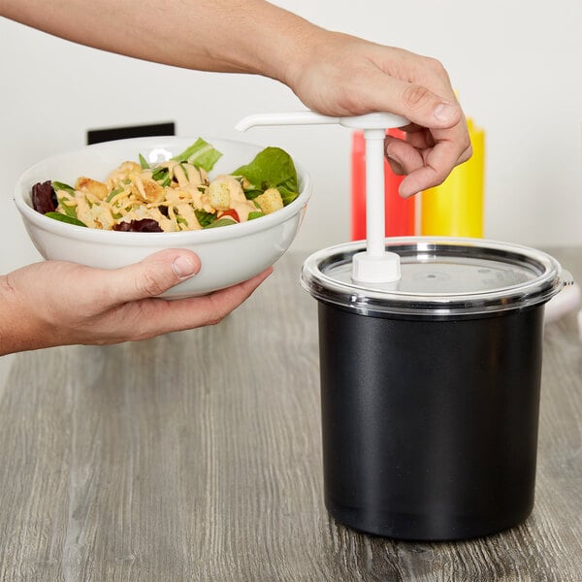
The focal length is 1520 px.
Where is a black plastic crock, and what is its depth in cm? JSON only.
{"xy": [433, 386], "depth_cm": 103.2}
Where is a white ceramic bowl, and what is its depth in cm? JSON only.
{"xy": [131, 247], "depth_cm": 107.3}
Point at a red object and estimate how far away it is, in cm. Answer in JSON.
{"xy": [392, 198], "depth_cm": 159.6}
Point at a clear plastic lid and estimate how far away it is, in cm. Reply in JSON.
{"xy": [438, 277], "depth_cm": 108.1}
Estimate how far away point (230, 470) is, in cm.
121.8
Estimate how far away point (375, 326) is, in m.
1.032
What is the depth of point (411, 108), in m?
1.080
